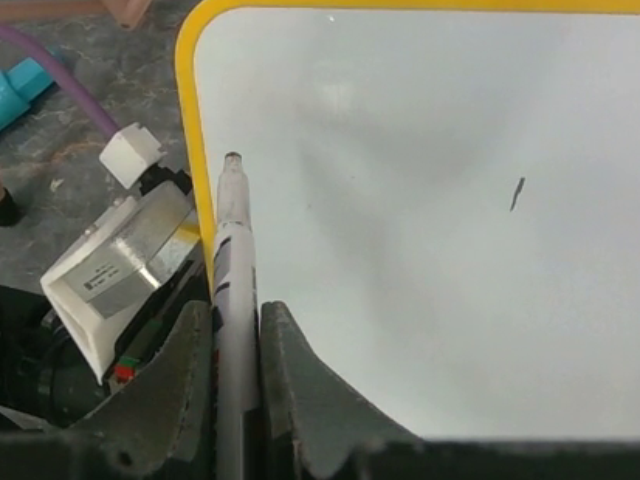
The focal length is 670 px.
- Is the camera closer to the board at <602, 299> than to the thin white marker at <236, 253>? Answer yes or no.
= No.
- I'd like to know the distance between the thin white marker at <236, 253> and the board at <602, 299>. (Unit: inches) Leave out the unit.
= 4.9
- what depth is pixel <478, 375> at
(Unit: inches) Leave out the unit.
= 9.6
